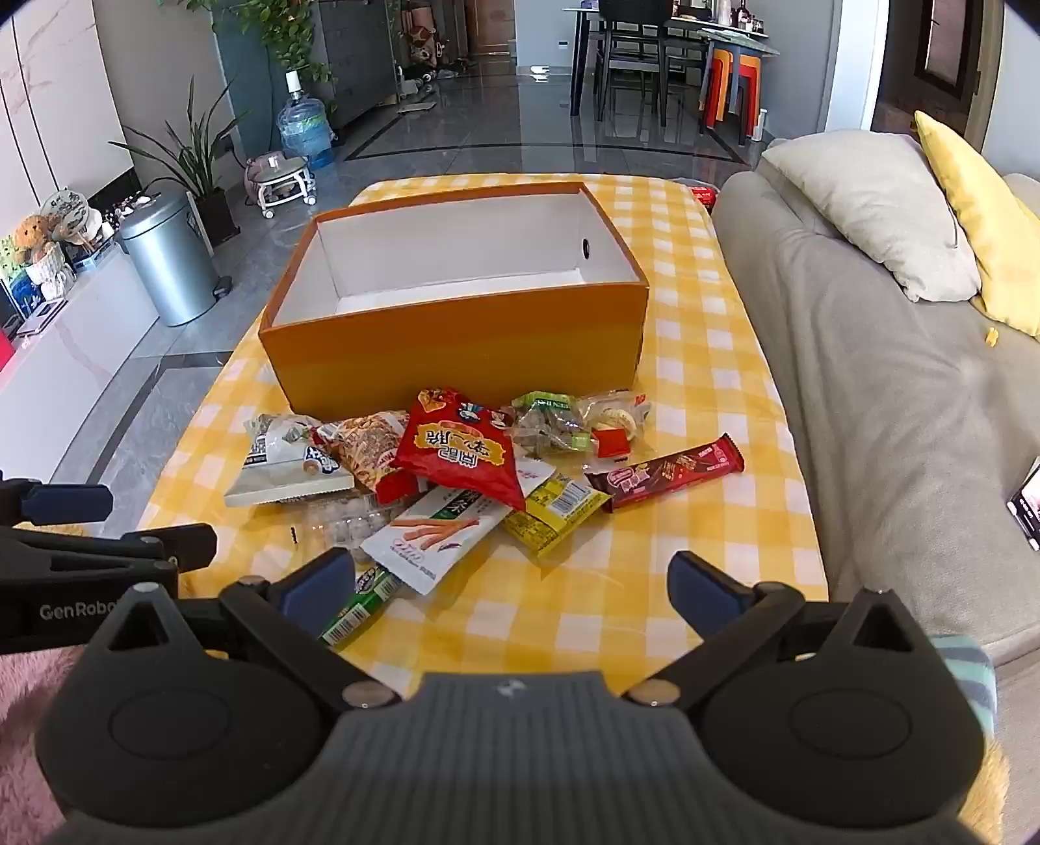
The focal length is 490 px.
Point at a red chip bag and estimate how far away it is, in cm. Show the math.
Position in the image: (461, 448)
Edge pixels: (407, 423), (515, 462)
Span in the image = √((515 - 407)² + (462 - 423)²) = 115 px
Real span ≈ 7.9 cm
Depth = focal length × real span / span in the image = 490 × 7.9 / 115 = 33.7 cm
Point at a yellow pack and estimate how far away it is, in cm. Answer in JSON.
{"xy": [556, 511], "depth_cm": 32.4}
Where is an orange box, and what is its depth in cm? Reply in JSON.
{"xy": [454, 351], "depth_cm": 35.8}
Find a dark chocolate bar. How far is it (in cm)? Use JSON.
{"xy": [669, 470], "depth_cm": 34.9}
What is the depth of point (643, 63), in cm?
216.4
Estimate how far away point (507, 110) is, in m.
2.656
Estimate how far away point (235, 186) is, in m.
1.915
